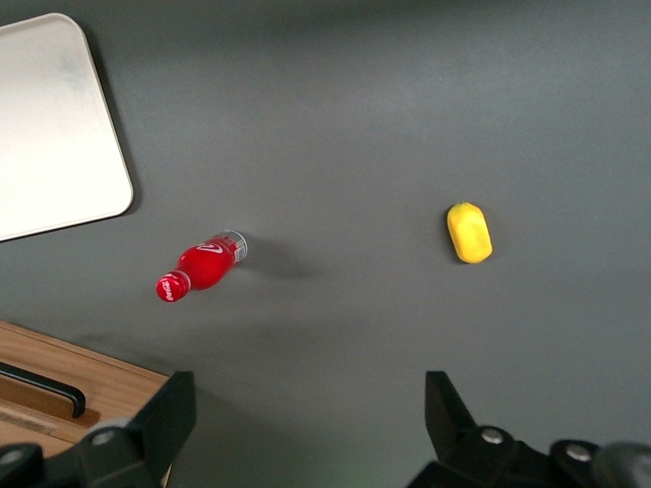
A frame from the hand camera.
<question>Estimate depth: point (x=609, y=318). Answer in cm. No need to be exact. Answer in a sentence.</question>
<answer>Point (x=609, y=318) has a depth from the camera of 55 cm.</answer>
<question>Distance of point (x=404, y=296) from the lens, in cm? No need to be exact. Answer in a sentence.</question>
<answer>From the viewpoint of this photo, point (x=404, y=296) is 56 cm away.</answer>
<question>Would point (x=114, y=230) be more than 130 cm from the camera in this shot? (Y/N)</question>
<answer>N</answer>
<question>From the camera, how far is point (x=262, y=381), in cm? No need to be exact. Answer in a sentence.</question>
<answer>The camera sees point (x=262, y=381) at a depth of 60 cm.</answer>
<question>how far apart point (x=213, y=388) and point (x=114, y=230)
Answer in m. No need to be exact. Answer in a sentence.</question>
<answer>The distance of point (x=213, y=388) from point (x=114, y=230) is about 0.28 m.</answer>
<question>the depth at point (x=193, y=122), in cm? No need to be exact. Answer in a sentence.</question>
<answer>Looking through the camera, point (x=193, y=122) is about 52 cm away.</answer>
